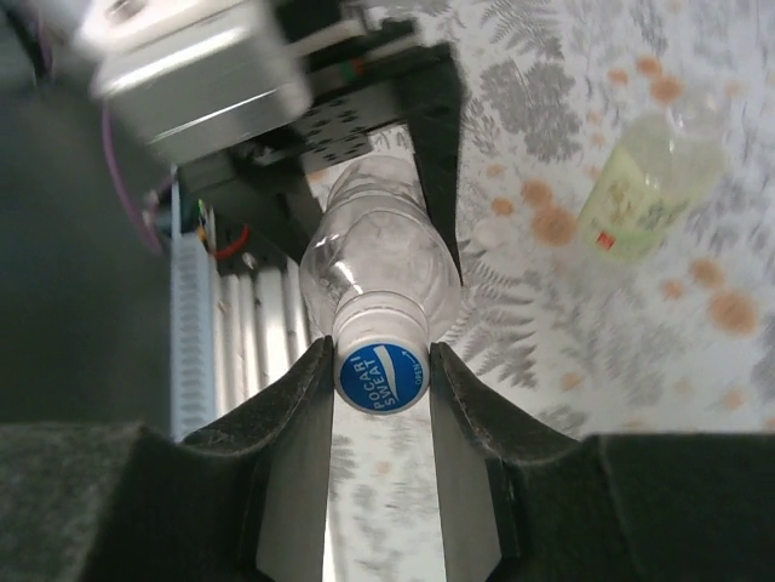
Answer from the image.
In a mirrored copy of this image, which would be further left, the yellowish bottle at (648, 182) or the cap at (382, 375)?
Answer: the yellowish bottle
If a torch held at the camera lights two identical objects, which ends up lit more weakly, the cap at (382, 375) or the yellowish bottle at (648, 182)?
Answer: the yellowish bottle
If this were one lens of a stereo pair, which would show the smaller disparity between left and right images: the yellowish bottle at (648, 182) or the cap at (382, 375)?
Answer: the yellowish bottle
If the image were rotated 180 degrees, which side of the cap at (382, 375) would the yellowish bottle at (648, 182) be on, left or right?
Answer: left
